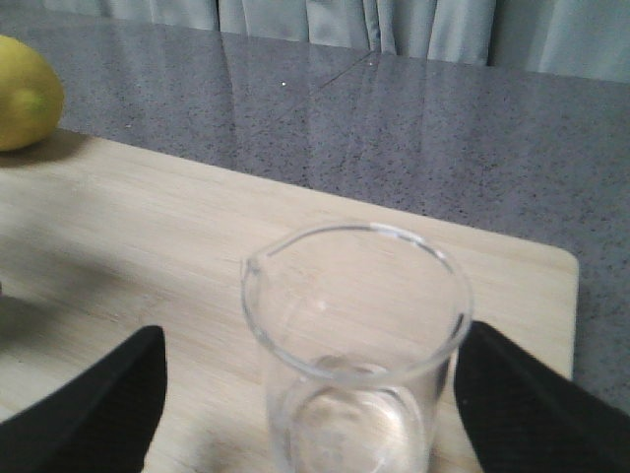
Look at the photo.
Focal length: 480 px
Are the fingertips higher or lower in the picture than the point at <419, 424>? higher
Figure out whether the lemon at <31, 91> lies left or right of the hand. left
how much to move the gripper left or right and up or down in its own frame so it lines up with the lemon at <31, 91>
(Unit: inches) 6.0 inches left, 1.9 inches up
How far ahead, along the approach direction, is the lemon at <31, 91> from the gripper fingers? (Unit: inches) approximately 6.8 inches
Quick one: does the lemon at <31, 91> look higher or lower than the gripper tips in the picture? higher
